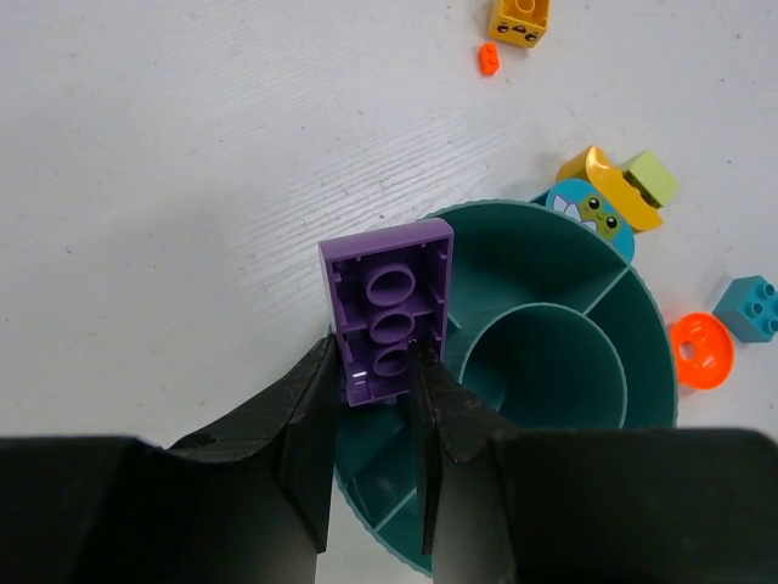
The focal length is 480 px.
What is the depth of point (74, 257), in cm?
24.0
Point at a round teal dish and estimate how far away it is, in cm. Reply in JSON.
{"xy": [543, 292], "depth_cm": 24.2}
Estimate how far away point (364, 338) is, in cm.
14.3
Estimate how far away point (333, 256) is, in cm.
11.5
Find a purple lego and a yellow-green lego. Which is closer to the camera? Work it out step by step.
Purple lego: pixel (387, 276), depth ≈ 12.8 cm
Yellow-green lego: pixel (517, 21), depth ≈ 28.3 cm
Depths: 12.8 < 28.3
Closer to the camera: purple lego
